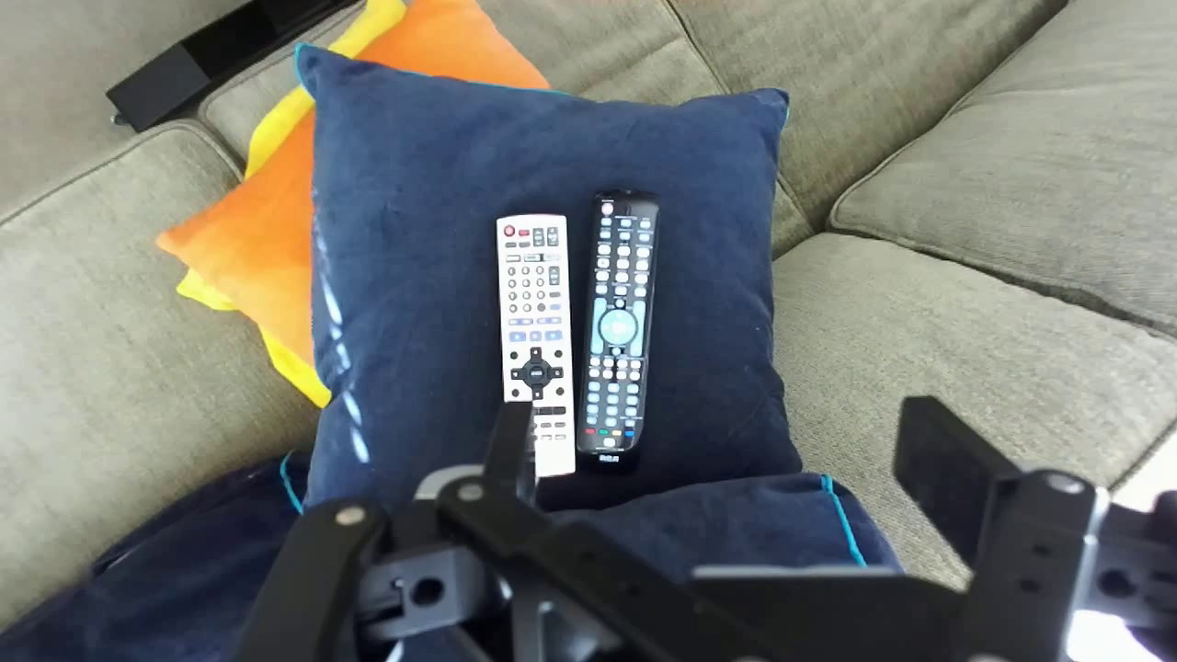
the silver remote near (535, 303) width (real) (cm): 5.0
the silver remote near (535, 303) size along longest axis (cm): 19.1
the navy pillow near (414, 231) to the black remote near (618, 368) dist (cm): 18.1
